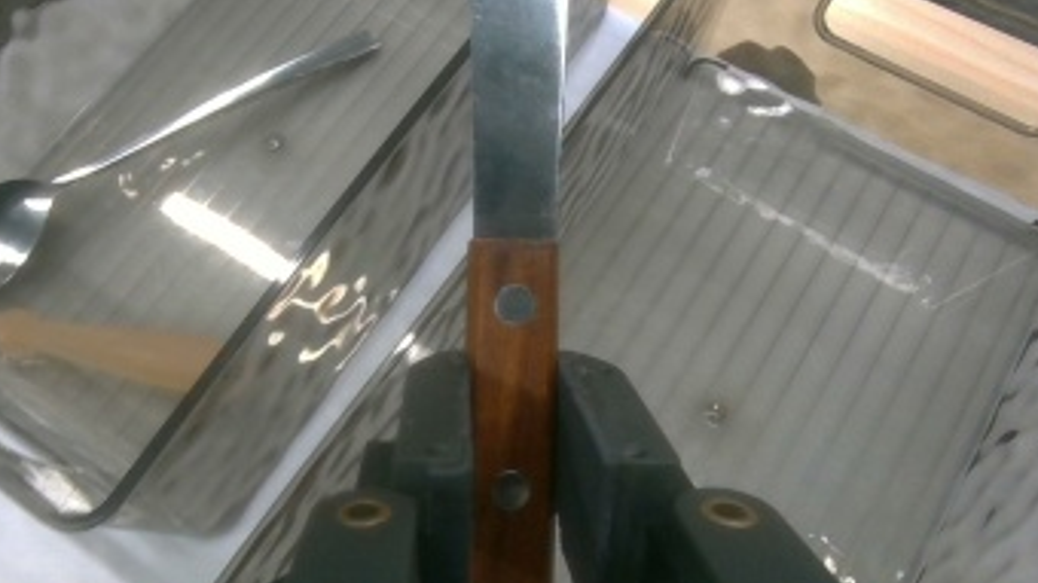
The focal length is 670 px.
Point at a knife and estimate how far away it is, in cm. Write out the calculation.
Location: (517, 32)
Edge pixels: (471, 359), (553, 360)
Span in the image = √((553 - 471)² + (360 - 359)²) = 82 px
True span ≈ 1.0 cm
Depth = focal length × true span / span in the image = 670 × 1.0 / 82 = 8.2 cm
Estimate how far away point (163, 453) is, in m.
0.145
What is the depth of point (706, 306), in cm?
22.9
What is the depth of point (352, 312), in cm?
20.1
